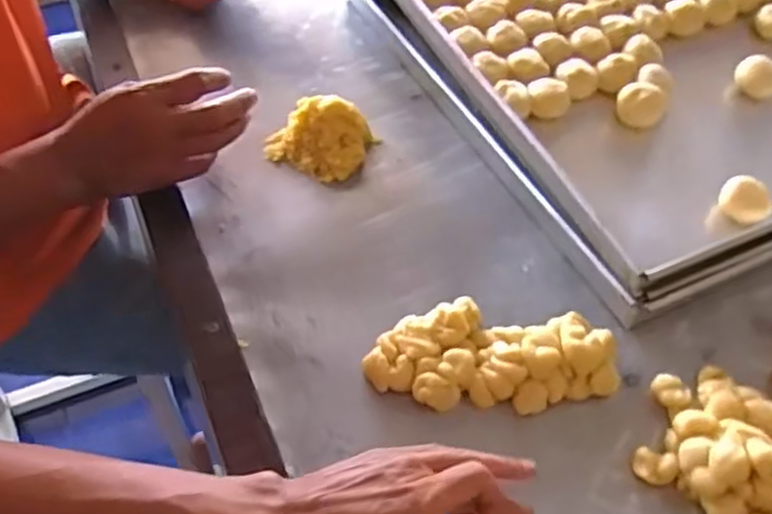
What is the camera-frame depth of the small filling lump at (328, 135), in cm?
65.7
